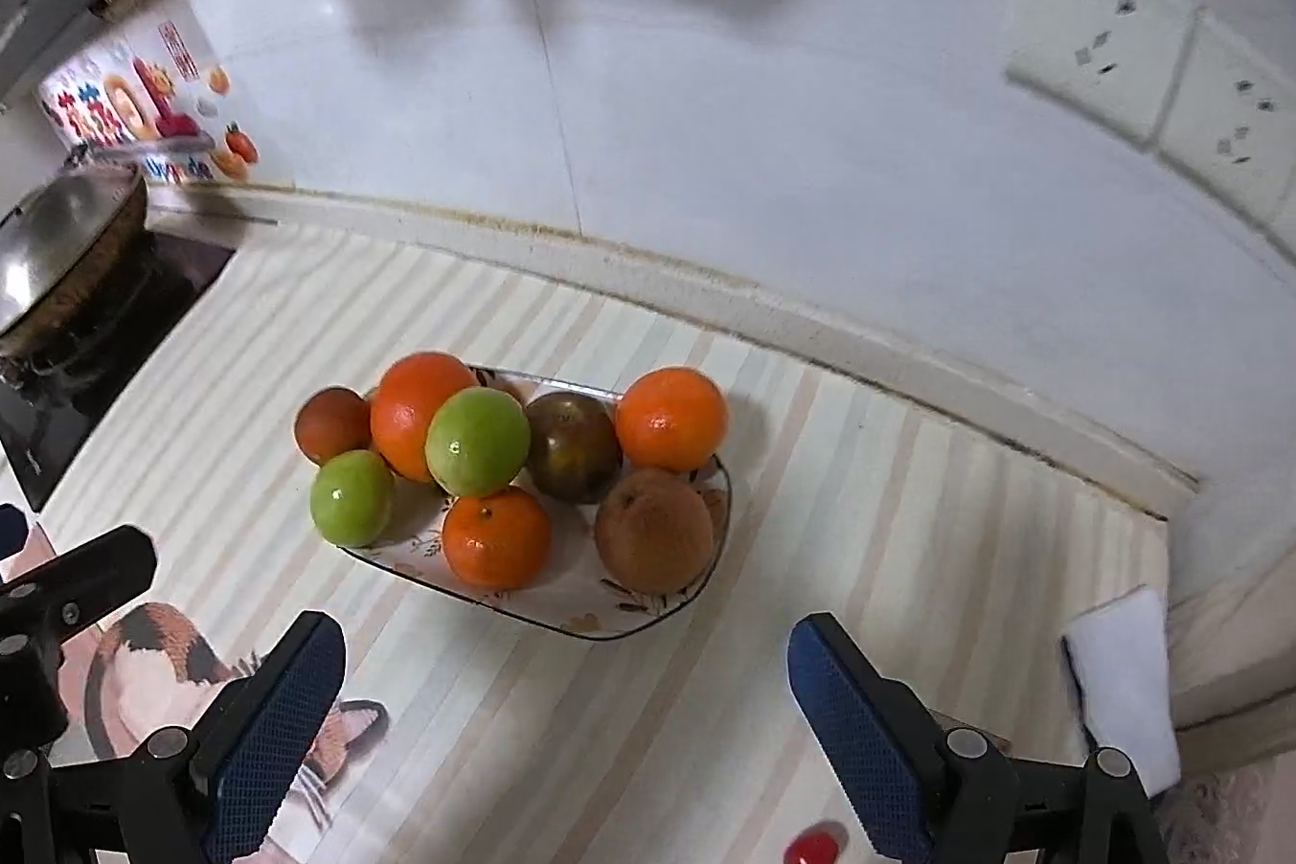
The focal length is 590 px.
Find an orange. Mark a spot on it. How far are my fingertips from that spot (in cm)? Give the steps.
Where the fingertips would meet: at (569, 619), depth ≈ 12.9 cm
Orange: at (671, 416), depth ≈ 32.5 cm
Ahead = object depth − fingertip depth = 32.5 − 12.9 = 19.6 cm
Right of the fingertips ≈ 5.8 cm
Down from the fingertips ≈ -5.9 cm
Distance = √(ahead² + right² + down²) = √(19.6² + 5.8² + (-5.9)²) = 21.3 cm
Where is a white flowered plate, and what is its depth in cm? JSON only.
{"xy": [570, 598], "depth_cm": 34.6}
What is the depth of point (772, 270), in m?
0.386
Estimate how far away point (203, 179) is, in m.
0.677
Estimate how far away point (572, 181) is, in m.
0.411
